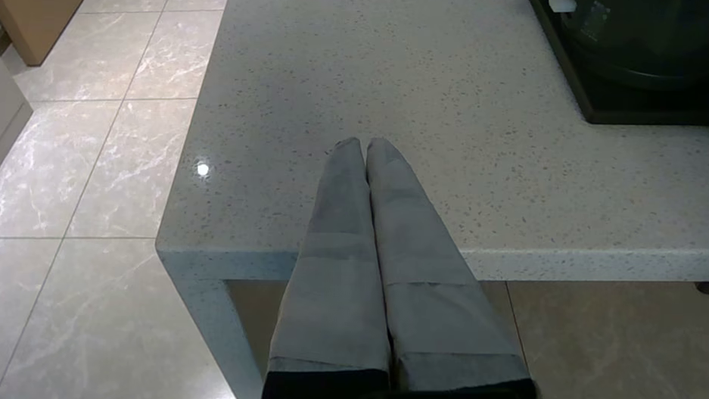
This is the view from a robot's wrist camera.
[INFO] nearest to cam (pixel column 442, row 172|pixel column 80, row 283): pixel column 442, row 172
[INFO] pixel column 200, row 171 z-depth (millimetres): 375
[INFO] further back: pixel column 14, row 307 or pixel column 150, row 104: pixel column 150, row 104
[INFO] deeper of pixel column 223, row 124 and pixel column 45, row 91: pixel column 45, row 91
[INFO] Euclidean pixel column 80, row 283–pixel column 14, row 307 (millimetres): 161
